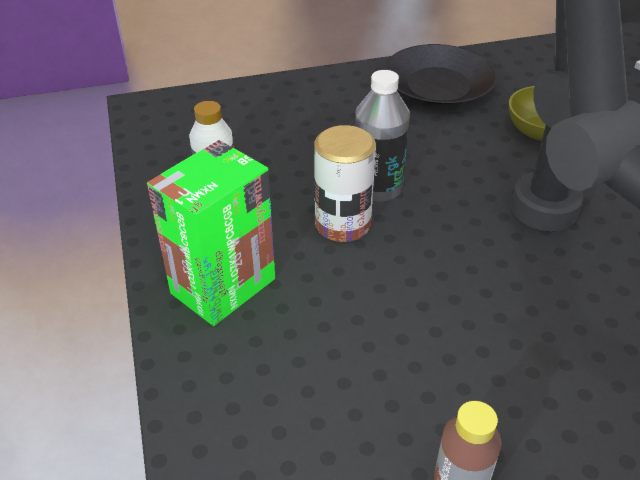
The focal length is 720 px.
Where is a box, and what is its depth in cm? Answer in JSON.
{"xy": [214, 229], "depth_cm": 67.1}
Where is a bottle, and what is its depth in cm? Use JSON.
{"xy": [387, 132], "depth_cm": 81.9}
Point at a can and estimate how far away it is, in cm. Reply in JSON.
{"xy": [344, 182], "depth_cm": 77.1}
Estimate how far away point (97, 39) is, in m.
2.260
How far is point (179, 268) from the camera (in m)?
0.728
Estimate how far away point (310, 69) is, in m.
1.116
